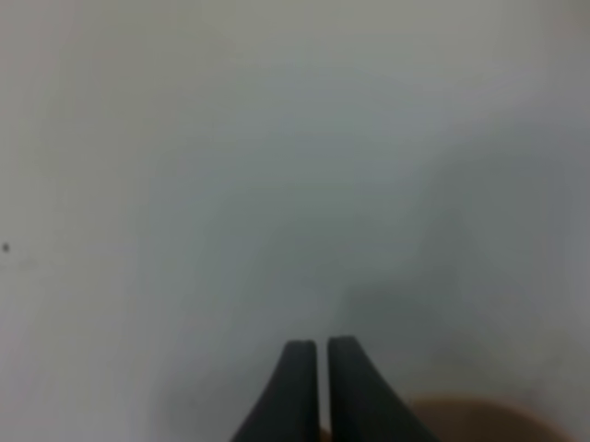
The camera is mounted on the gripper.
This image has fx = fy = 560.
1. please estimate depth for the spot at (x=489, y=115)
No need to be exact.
0.19 m.
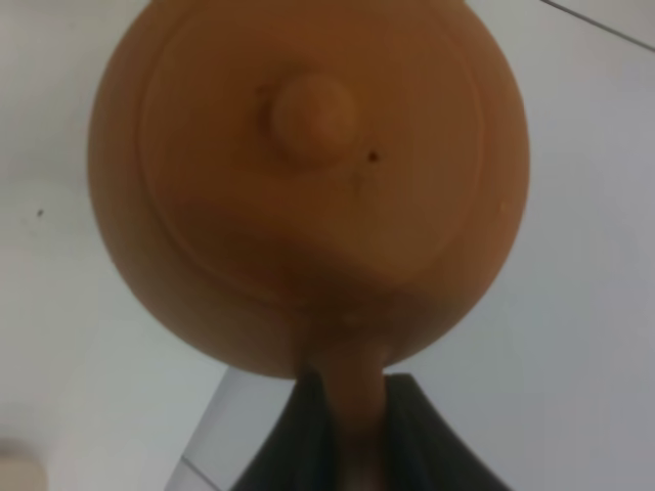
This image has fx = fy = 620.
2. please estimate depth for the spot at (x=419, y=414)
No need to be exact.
0.10 m.
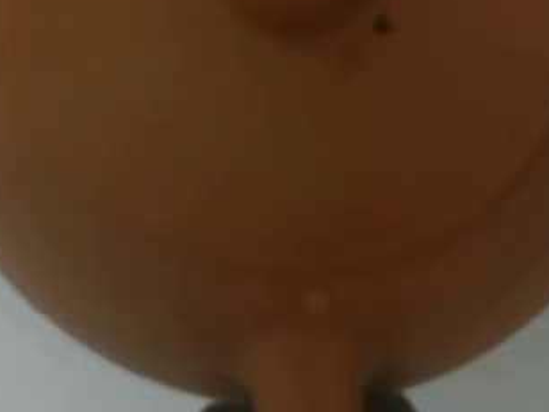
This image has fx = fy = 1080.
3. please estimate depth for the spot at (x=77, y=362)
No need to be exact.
0.22 m.
